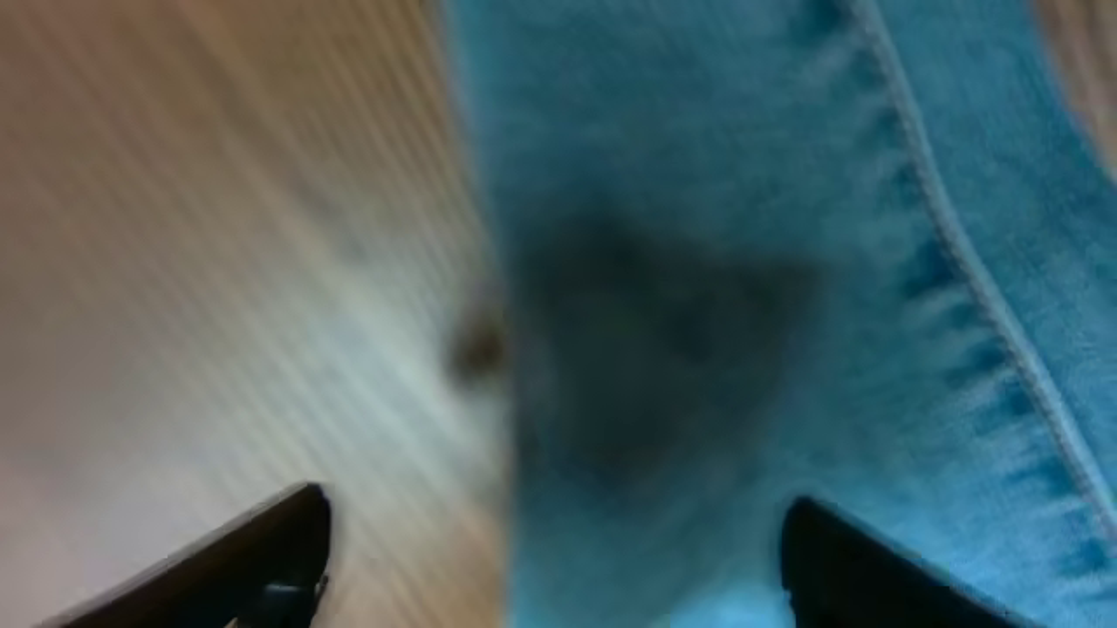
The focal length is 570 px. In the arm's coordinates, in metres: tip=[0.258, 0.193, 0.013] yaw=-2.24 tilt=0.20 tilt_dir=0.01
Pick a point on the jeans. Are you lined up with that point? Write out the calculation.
Jeans: pixel (796, 189)
Spot straight below the gripper: (570, 445)
Offset right in the picture ≈ 0.038 m
Offset up in the picture ≈ 0.053 m
Picture right, in the arm's axes = (cos(yaw), sin(yaw)) = (cos(-2.24), sin(-2.24)) = (-0.620, -0.784)
Picture up, in the arm's axes = (-sin(yaw), cos(yaw)) = (0.784, -0.620)
Move = offset right · picture right + offset up · picture up = 0.038 · (-0.620, -0.784) + 0.053 · (0.784, -0.620) = (0.018, -0.063) m
Goal = tip + move = (0.258, 0.193) + (0.018, -0.063) = (0.276, 0.130) m
Length of the move = √(0.018² + (-0.063)²) = 0.066 m
Lined up (within 0.02 m)? 0.066 ≥ 0.02, so no
